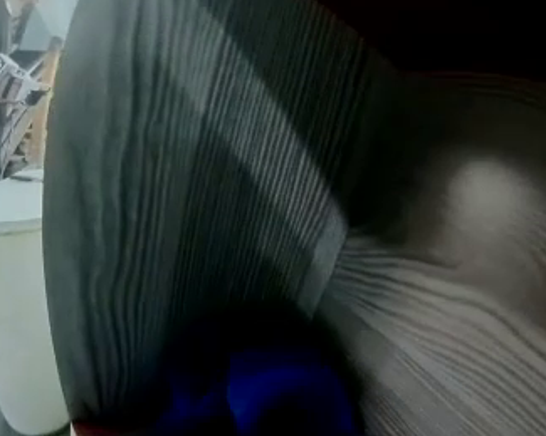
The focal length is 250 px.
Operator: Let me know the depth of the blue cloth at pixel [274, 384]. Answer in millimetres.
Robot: 94 mm
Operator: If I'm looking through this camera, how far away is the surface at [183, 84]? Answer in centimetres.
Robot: 8.0 cm
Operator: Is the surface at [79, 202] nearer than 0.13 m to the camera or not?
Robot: Yes
